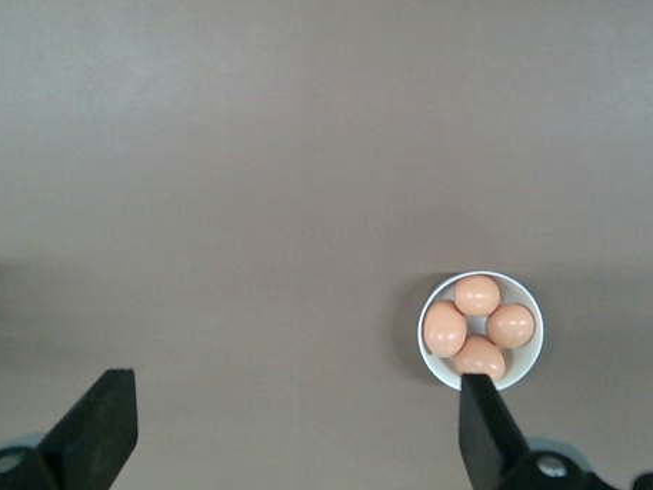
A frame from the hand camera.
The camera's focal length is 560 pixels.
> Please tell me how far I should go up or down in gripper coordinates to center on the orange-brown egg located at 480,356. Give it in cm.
Move the gripper 14.1 cm down.
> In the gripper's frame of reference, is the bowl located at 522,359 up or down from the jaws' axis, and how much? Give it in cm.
The up/down offset of the bowl located at 522,359 from the tool axis, in the gripper's own frame, is 15.0 cm down.
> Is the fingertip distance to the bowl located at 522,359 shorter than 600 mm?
yes
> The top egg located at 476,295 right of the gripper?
yes
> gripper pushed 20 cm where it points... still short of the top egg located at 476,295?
yes
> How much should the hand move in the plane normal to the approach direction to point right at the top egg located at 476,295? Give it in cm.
You'd move 14.3 cm to the right and 8.6 cm down.
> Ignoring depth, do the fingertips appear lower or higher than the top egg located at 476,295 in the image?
In the image, the fingertips appear lower than the top egg located at 476,295.
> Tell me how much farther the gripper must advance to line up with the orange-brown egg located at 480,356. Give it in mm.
About 335 mm along the axis.
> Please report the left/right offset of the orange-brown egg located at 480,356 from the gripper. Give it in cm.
Just about 14.6 cm to the right.
